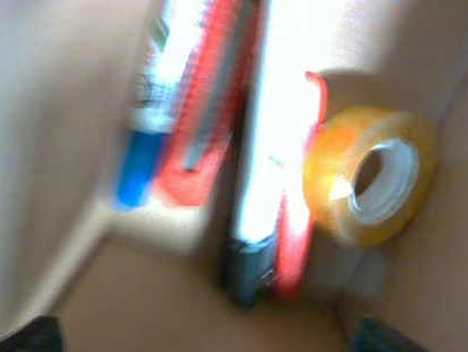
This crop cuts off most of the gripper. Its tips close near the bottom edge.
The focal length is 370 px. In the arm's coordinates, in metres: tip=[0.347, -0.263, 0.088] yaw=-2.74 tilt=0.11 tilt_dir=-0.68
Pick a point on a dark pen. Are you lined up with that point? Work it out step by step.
Dark pen: pixel (247, 257)
Spot straight below the gripper: (209, 211)
Offset right in the image ≈ 0.017 m
Offset up in the image ≈ -0.011 m
Image right, in the arm's axes = (cos(yaw), sin(yaw)) = (cos(-2.74), sin(-2.74)) = (-0.920, -0.391)
Image up, in the arm's axes = (-sin(yaw), cos(yaw)) = (0.391, -0.920)
Move = offset right × image right + offset up × image up = 0.017 × (-0.920, -0.391) + (-0.011) × (0.391, -0.920) = (-0.020, 0.003) m
New position = tip + move = (0.347, -0.263) + (-0.020, 0.003) = (0.327, -0.260) m
Length of the move = √((-0.020)² + 0.003²) = 0.02022 m
Lined up (within 0.02 m)? 0.02022 ≥ 0.02, so no
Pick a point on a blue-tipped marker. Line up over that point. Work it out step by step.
Blue-tipped marker: pixel (138, 172)
Spot straight below the gripper: (209, 211)
Offset right in the image ≈ -0.031 m
Offset up in the image ≈ 0.023 m
Image right, in the arm's axes = (cos(yaw), sin(yaw)) = (cos(-2.74), sin(-2.74)) = (-0.920, -0.391)
Image up, in the arm's axes = (-sin(yaw), cos(yaw)) = (0.391, -0.920)
Move = offset right × image right + offset up × image up = -0.031 × (-0.920, -0.391) + 0.023 × (0.391, -0.920) = (0.038, -0.009) m
New position = tip + move = (0.347, -0.263) + (0.038, -0.009) = (0.385, -0.272) m
Length of the move = √(0.038² + (-0.009)²) = 0.039 m
Lined up already (within 0.02 m)? 0.039 ≥ 0.02, so no
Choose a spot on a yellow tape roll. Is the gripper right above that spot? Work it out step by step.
Yellow tape roll: pixel (370, 172)
Spot straight below the gripper: (209, 211)
Offset right in the image ≈ 0.072 m
Offset up in the image ≈ 0.022 m
Image right, in the arm's axes = (cos(yaw), sin(yaw)) = (cos(-2.74), sin(-2.74)) = (-0.920, -0.391)
Image up, in the arm's axes = (-sin(yaw), cos(yaw)) = (0.391, -0.920)
Move = offset right × image right + offset up × image up = 0.072 × (-0.920, -0.391) + 0.022 × (0.391, -0.920) = (-0.058, -0.048) m
New position = tip + move = (0.347, -0.263) + (-0.058, -0.048) = (0.289, -0.311) m
Length of the move = √((-0.058)² + (-0.048)²) = 0.075 m
Lined up (within 0.02 m)? 0.075 ≥ 0.02, so no
